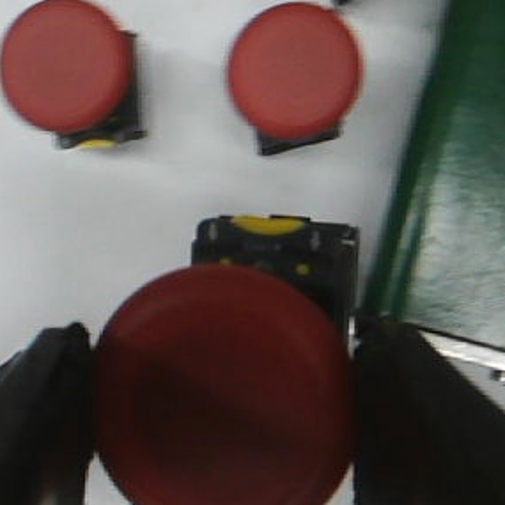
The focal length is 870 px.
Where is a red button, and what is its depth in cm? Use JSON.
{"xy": [222, 385], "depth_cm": 11.7}
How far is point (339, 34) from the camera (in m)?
0.241
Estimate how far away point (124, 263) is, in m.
0.320
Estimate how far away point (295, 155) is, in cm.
31.6
